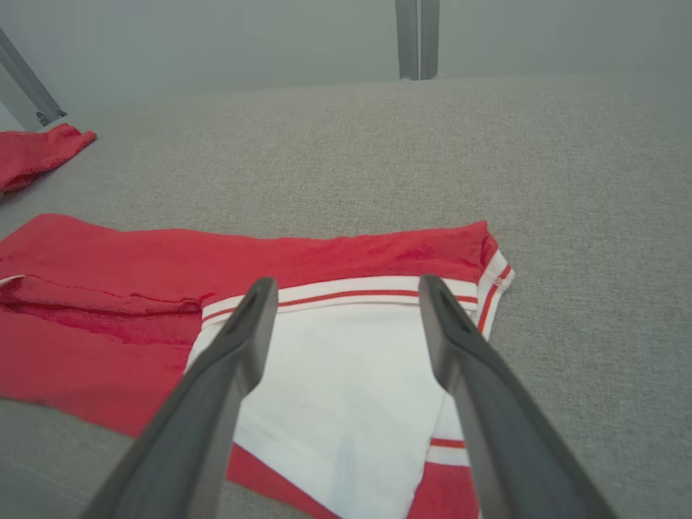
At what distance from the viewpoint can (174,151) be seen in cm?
39.3

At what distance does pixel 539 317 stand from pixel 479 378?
6.32 inches

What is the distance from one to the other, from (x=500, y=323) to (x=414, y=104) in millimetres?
267

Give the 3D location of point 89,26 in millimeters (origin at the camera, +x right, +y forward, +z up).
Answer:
(-585, 764, 534)

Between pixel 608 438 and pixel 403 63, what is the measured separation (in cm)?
70.7

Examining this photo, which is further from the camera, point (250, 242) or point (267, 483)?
point (250, 242)

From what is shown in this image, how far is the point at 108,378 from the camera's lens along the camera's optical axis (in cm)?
21.9

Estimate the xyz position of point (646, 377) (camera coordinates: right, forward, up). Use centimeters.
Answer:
(15.7, 18.5, -6.2)

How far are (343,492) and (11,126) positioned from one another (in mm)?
1167

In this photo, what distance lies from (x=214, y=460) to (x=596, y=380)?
20.2 cm

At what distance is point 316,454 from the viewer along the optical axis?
0.180 metres

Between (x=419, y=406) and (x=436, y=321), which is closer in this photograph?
(x=436, y=321)

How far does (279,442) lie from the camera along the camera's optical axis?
0.186 m

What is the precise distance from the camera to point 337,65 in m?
0.725

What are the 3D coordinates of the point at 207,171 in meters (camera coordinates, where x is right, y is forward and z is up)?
(-0.140, 0.355, 0.089)

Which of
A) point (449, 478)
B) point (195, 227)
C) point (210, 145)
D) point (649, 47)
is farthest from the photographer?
point (649, 47)

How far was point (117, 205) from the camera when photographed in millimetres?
347

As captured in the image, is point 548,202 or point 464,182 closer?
point 548,202

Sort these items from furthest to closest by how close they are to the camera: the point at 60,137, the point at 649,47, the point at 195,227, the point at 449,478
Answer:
the point at 649,47, the point at 60,137, the point at 195,227, the point at 449,478

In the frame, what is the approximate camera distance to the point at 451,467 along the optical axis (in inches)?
6.59

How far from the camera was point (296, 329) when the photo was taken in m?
0.214

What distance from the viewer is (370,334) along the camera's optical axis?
209 mm

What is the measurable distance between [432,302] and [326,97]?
399mm
